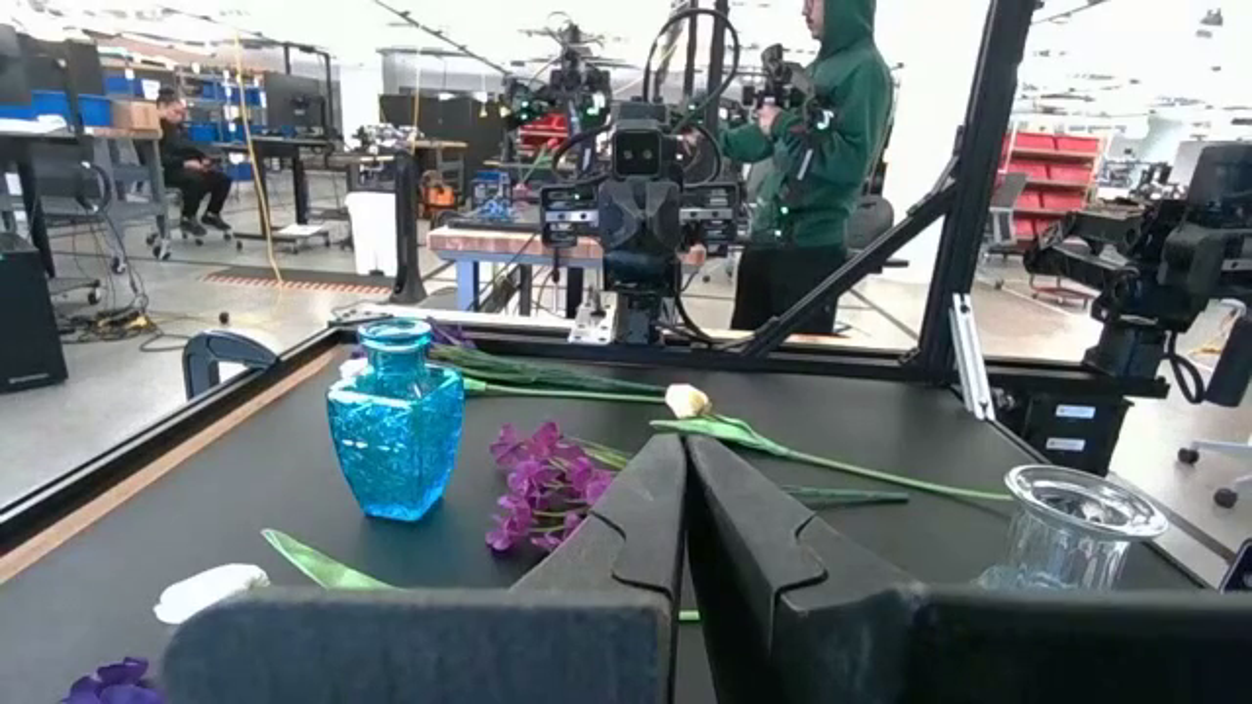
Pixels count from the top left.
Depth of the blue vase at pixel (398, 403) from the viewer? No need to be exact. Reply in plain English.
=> In camera coordinates, the blue vase at pixel (398, 403) has a depth of 0.39 m.
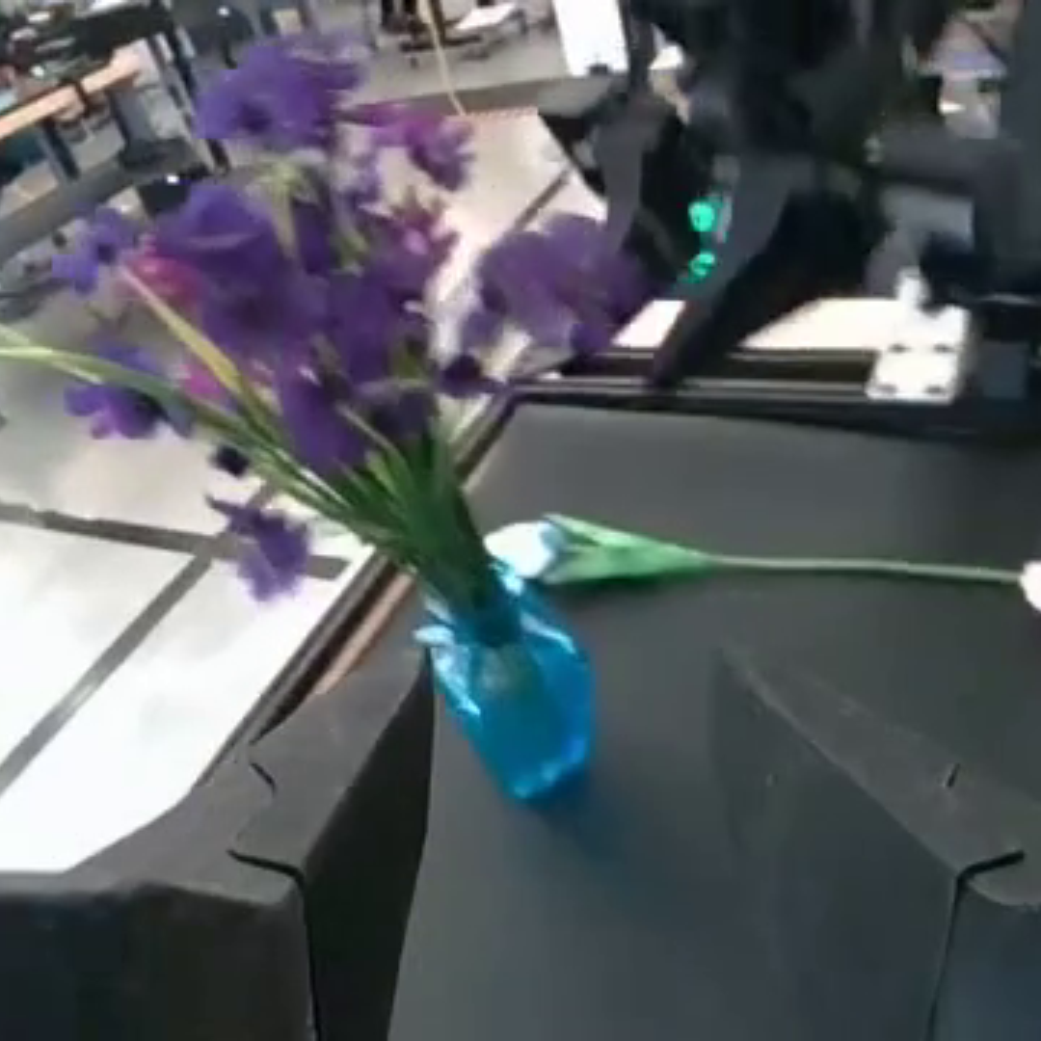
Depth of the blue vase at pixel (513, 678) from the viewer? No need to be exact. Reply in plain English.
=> In camera coordinates, the blue vase at pixel (513, 678) has a depth of 0.43 m.
